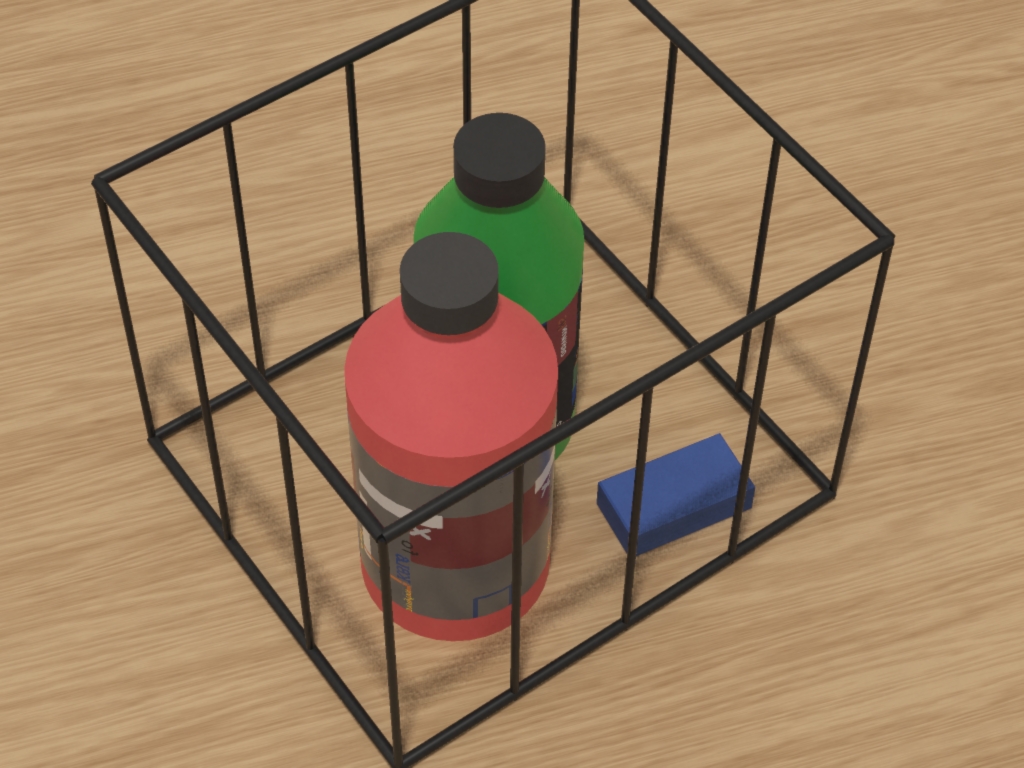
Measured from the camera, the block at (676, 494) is 0.80 m away.
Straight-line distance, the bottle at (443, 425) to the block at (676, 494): 0.14 m.
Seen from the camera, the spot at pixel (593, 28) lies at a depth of 0.97 m.
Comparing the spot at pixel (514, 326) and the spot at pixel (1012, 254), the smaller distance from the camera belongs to the spot at pixel (514, 326).
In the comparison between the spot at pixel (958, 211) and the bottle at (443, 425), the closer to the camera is the bottle at (443, 425).
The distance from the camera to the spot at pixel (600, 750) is 0.76 m.
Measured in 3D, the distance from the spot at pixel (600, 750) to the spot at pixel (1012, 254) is 0.28 m.
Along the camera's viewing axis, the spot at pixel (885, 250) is 0.70 m out.
